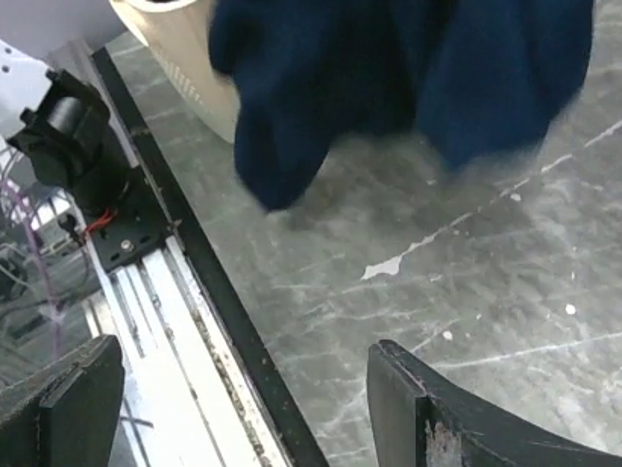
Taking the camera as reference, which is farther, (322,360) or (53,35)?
(53,35)

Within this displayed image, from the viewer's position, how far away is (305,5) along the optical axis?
36.8cm

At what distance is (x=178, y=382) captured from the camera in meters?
0.513

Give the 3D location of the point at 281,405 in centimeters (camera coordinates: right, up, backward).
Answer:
(-2.5, -14.3, -48.7)

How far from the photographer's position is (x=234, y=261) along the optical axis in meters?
0.569

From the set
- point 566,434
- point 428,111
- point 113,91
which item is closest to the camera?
point 428,111

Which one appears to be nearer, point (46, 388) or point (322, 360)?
point (46, 388)

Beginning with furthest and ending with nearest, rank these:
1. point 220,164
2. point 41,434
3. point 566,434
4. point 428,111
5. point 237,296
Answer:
point 220,164, point 237,296, point 566,434, point 428,111, point 41,434

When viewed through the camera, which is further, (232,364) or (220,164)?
(220,164)

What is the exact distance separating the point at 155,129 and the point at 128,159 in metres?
0.052

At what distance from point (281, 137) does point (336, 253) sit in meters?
0.136

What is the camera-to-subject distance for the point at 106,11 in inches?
32.09

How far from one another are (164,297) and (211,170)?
0.152 meters

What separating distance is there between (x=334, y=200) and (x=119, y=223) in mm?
227

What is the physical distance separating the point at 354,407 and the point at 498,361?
117 mm

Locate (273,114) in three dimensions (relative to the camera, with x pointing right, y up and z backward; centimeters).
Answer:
(-2.8, 8.6, -43.9)

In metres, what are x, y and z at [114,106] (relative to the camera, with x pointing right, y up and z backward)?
(-0.242, 0.156, -0.729)

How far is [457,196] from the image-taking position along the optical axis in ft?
1.803

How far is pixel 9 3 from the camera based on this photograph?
0.742 metres

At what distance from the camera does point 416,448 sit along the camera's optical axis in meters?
0.100

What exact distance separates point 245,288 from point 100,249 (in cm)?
16.9

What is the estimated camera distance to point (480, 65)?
359 millimetres

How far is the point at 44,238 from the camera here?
2.175 feet
